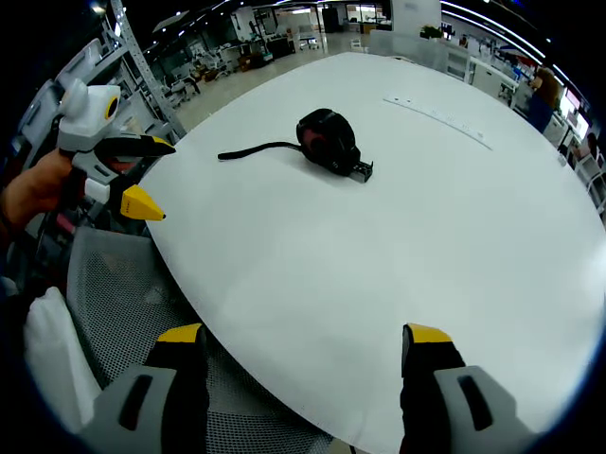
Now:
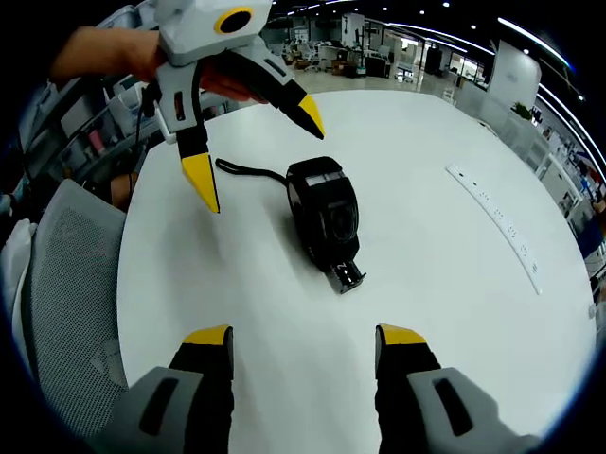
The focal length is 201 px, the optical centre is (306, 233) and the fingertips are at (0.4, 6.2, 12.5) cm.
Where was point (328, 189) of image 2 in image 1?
[333, 121]
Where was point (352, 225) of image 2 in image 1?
[350, 138]
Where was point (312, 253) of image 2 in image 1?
[337, 164]
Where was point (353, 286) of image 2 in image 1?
[368, 174]
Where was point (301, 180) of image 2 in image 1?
[314, 123]
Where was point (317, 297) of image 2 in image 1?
[351, 190]
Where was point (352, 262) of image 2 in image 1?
[360, 162]
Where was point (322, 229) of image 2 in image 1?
[340, 145]
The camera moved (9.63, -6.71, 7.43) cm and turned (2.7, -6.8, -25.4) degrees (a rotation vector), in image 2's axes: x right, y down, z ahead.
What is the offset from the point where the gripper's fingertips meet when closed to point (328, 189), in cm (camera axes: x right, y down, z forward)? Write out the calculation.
Same point in image 1: (333, 121)
Lens distortion: too large to triangulate
Estimated depth: about 15.4 cm
Right of the camera = (x - centre x) * depth / focal length = (328 - 306) * 15.4 / 201 = 1.7 cm
Down from the camera = (y - centre y) * depth / focal length = (189 - 233) * 15.4 / 201 = -3.4 cm
Offset = (right, down, depth) - fingertips = (1.7, -3.4, 15.4) - (0.4, 6.2, 12.5) = (1.3, -9.6, 2.9) cm
Would closing now pinch that exact spot? no
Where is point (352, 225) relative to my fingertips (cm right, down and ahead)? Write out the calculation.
Same point in image 1: (350, 138)
Lens distortion: too large to triangulate
Estimated depth: about 16.7 cm
Right of the camera = (x - centre x) * depth / focal length = (352 - 306) * 16.7 / 201 = 3.8 cm
Down from the camera = (y - centre y) * depth / focal length = (225 - 233) * 16.7 / 201 = -0.7 cm
Offset = (right, down, depth) - fingertips = (3.8, -0.7, 16.7) - (0.4, 6.2, 12.5) = (3.4, -6.9, 4.2) cm
Would closing now pinch that exact spot? no
